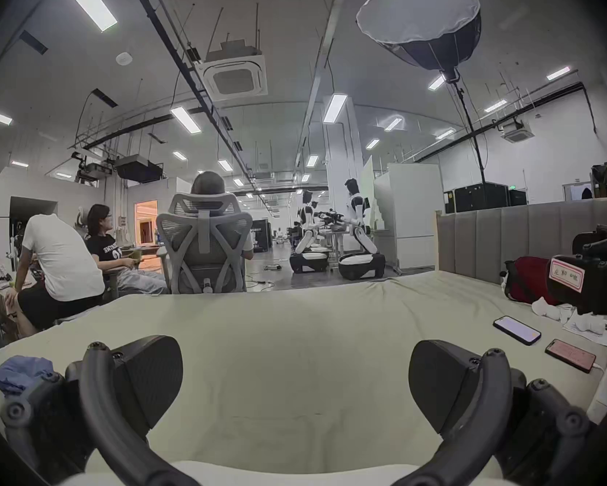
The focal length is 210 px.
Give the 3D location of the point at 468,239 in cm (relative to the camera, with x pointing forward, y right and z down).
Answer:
(86.5, 86.6, -1.5)

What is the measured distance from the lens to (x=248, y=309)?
80.1cm

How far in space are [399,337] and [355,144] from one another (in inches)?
246.72

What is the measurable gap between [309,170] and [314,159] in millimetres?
545

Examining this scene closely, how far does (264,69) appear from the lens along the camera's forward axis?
234.0cm

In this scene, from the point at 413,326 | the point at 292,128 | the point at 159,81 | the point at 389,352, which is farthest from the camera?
the point at 292,128

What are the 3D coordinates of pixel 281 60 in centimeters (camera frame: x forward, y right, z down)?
(350.2, -47.0, -415.7)

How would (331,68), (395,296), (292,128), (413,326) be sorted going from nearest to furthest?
(413,326) → (395,296) → (331,68) → (292,128)

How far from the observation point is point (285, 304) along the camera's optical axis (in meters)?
0.852

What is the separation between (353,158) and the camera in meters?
5.742

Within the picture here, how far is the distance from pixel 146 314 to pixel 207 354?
0.483m

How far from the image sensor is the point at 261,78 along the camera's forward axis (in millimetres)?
2550

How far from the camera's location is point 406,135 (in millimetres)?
6504

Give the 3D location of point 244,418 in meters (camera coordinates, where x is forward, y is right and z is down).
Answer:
(0.253, -0.095, 0.291)

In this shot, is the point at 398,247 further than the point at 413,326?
Yes

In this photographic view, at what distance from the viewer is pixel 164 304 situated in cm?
83.3

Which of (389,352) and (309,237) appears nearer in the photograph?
(389,352)

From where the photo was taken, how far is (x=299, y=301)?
884 millimetres

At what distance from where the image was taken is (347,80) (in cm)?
450.7

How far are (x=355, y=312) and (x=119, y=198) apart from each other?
25.788ft

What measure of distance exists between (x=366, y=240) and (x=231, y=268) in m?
2.355

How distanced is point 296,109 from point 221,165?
10.762ft
